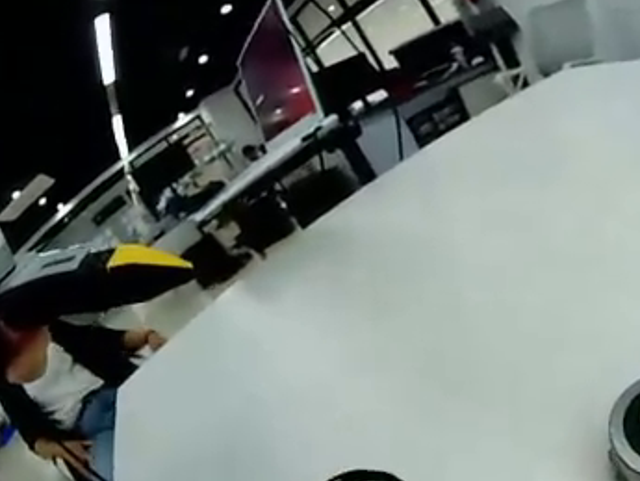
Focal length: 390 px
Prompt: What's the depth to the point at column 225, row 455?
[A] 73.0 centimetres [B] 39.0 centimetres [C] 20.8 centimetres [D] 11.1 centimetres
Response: [C] 20.8 centimetres

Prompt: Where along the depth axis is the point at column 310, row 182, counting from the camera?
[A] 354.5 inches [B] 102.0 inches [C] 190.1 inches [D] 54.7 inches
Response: [B] 102.0 inches

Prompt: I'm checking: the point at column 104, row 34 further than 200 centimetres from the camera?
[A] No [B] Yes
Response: [B] Yes

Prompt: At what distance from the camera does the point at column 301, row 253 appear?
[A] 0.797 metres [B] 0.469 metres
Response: [B] 0.469 metres

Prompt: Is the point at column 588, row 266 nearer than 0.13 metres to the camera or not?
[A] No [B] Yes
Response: [A] No

